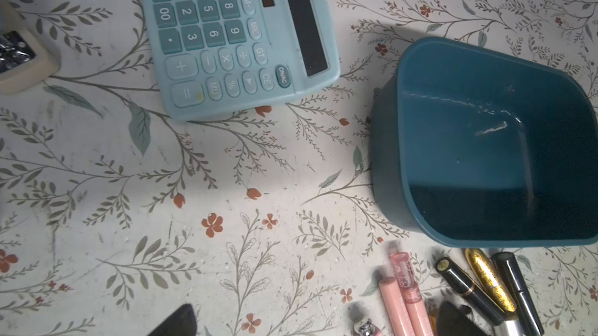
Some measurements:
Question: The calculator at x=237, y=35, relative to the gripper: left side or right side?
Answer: Hmm, left.

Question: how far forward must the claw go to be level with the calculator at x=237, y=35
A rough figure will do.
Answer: Estimated 0.17 m.

